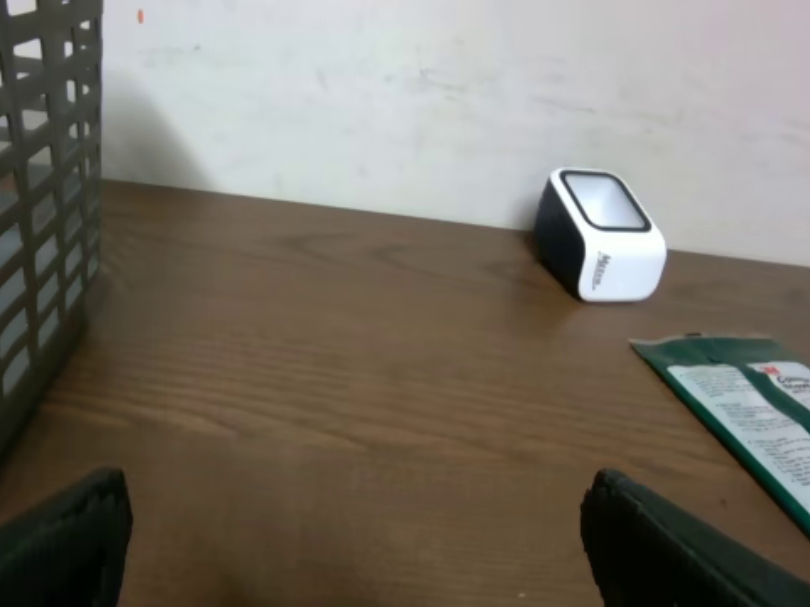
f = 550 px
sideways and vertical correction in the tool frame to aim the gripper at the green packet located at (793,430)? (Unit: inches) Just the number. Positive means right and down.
(11.5, 6.4)
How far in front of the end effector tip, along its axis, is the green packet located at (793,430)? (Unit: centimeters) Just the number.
21.6
